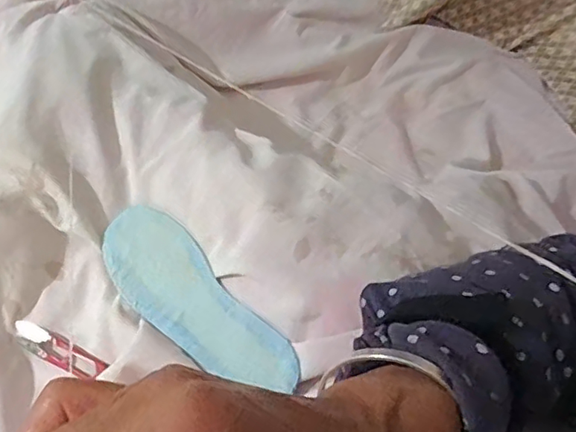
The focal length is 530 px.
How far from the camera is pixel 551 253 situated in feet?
1.03

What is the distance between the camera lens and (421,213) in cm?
52.3

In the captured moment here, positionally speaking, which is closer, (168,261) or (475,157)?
(168,261)

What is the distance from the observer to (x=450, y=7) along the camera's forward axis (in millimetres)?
1051

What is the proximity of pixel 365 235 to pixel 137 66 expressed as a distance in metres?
0.36

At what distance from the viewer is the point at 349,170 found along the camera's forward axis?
760mm

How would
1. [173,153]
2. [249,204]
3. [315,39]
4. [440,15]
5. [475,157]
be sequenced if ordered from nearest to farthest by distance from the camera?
[249,204], [173,153], [475,157], [315,39], [440,15]

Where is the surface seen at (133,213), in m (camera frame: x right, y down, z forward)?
(-0.154, -0.003, 0.521)

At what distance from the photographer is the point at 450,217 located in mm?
551

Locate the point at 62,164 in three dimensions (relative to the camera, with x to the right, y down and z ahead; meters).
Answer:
(-0.227, -0.052, 0.525)

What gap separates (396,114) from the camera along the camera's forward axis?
2.849 feet

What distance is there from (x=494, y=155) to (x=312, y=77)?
1.021 feet

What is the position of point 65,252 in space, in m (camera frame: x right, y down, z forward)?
(-0.219, 0.035, 0.510)

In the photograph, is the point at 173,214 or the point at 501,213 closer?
the point at 173,214

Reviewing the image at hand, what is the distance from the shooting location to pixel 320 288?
45.1 cm

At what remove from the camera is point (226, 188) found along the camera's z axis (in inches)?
19.91

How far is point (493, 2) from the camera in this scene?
3.424 ft

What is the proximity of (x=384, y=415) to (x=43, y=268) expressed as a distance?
0.41 meters

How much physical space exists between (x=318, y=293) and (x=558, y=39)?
818 millimetres

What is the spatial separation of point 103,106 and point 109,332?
10.26 inches

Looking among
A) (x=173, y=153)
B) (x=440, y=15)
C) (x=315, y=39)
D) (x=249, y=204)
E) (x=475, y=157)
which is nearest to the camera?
(x=249, y=204)

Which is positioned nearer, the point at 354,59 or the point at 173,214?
the point at 173,214

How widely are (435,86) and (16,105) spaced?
2.162 feet
